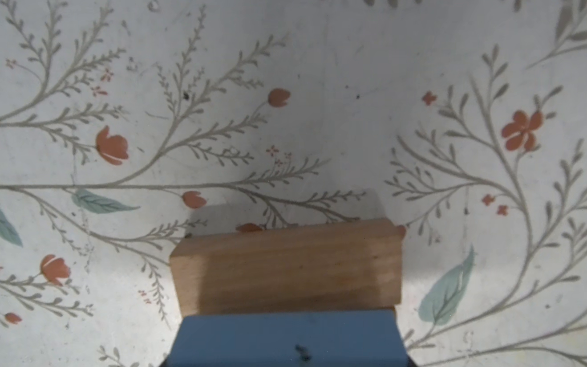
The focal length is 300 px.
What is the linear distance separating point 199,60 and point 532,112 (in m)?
0.11

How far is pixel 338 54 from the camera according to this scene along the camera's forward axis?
0.308 ft

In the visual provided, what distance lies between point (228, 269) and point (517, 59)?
0.11m

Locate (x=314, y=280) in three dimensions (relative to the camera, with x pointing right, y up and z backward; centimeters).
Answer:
(0.7, -3.0, -9.7)

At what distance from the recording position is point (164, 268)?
0.369ft

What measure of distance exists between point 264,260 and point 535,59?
102mm

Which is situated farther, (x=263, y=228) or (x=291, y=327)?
(x=263, y=228)

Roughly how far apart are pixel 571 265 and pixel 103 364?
0.622 ft

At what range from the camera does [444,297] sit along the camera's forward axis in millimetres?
114

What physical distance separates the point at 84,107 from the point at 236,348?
8.6 cm

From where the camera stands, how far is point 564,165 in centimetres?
10.2

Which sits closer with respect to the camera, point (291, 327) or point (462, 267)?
point (291, 327)

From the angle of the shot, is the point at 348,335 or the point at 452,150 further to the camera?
the point at 452,150

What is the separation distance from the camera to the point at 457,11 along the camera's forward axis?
0.298 ft

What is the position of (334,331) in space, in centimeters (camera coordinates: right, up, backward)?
(1.1, -3.9, -8.2)

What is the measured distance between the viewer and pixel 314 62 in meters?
0.10

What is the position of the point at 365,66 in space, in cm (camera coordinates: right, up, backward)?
(2.2, 3.4, -9.5)

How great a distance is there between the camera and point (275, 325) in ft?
0.27

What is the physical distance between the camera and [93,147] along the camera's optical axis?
0.10 m

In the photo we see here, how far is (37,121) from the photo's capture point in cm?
10.0

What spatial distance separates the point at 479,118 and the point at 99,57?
12.2cm
